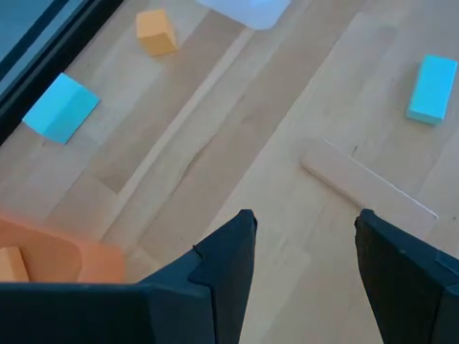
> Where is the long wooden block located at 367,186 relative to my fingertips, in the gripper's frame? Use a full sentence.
You'd move 72 millimetres to the right, 47 millimetres down and 158 millimetres forward.
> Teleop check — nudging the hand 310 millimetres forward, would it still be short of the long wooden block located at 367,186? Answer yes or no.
no
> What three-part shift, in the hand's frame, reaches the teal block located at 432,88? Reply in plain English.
Approximately 133 millimetres to the right, 35 millimetres up and 193 millimetres forward.
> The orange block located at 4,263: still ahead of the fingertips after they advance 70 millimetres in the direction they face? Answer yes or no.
yes
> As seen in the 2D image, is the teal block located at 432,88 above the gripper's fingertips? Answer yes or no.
Yes.
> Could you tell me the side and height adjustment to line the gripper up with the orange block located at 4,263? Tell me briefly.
Shift it 251 millimetres to the left and 111 millimetres down.
